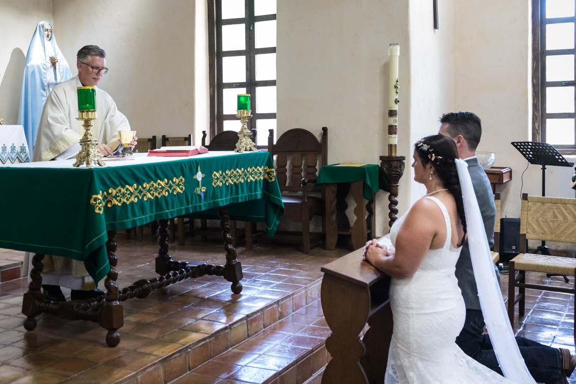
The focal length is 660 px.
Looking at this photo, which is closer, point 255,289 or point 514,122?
point 255,289

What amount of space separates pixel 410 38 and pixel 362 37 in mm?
493

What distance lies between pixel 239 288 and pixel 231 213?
0.65m

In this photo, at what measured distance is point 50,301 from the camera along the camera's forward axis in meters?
3.98

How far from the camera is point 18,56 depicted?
25.6 feet

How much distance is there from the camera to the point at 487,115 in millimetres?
8032

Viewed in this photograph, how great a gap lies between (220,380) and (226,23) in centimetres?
525

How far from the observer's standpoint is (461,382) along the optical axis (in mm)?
2992

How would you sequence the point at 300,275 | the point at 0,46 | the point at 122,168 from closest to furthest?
the point at 122,168, the point at 300,275, the point at 0,46

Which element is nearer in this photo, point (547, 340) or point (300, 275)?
point (547, 340)

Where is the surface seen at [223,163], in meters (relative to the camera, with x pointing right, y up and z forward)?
(-0.46, 0.20, 4.61)

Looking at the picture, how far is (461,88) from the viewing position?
8.14m

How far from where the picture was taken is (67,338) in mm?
3799

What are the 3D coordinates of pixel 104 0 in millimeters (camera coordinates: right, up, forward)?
(-2304, 2400, 7970)

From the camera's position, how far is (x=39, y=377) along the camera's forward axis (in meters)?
3.17

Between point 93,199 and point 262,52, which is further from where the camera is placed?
point 262,52

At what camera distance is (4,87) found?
7.67 meters

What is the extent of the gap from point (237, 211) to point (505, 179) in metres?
3.52

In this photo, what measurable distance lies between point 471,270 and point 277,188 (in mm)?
2194

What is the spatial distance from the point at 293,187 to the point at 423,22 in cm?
219

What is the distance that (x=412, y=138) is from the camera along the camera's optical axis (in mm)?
6695

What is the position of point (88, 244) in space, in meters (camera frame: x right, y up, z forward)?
(-1.04, -0.28, 3.35)

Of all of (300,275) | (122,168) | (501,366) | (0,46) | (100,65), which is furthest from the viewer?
(0,46)
